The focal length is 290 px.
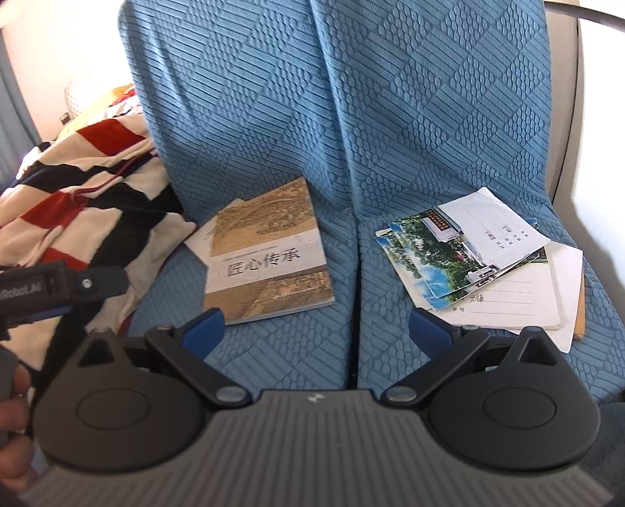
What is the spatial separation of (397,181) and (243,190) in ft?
0.876

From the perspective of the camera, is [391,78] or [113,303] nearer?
[391,78]

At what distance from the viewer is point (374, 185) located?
1.357 feet

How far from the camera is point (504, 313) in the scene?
0.905ft

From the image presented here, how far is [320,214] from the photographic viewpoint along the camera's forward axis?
482 millimetres

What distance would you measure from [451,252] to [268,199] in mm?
317

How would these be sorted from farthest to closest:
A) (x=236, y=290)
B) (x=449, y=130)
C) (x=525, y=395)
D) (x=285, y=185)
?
(x=285, y=185), (x=236, y=290), (x=449, y=130), (x=525, y=395)

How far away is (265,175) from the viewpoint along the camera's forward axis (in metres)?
0.466

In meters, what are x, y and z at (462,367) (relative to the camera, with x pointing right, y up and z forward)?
(0.039, -0.034, 0.066)

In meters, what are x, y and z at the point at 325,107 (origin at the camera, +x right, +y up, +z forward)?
(0.012, 0.185, 0.365)

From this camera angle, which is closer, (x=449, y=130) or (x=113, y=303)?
(x=449, y=130)

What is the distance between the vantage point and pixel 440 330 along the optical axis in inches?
3.78

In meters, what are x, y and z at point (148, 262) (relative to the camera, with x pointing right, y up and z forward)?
(-0.312, -0.037, 0.467)

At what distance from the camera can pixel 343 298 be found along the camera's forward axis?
37.2cm

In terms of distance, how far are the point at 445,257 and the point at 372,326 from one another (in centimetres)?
13.9

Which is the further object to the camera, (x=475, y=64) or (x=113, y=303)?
(x=113, y=303)

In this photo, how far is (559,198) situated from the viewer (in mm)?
428

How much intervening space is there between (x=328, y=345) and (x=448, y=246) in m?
0.212

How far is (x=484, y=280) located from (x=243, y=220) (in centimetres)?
40.3

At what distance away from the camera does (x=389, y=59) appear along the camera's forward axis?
0.988ft

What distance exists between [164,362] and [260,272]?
0.353m

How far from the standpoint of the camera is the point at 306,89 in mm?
350

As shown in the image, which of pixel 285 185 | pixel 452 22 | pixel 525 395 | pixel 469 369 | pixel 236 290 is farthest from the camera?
pixel 285 185
